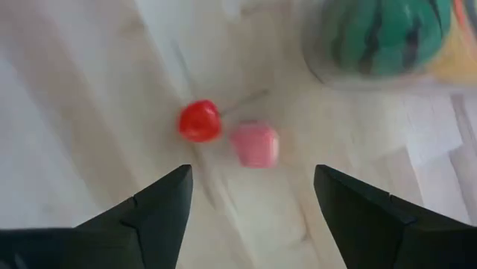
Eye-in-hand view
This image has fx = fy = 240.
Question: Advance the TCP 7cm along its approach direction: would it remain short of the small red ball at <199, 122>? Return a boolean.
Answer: False

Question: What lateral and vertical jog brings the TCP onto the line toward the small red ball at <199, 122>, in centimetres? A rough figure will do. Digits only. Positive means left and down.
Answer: 3, -1

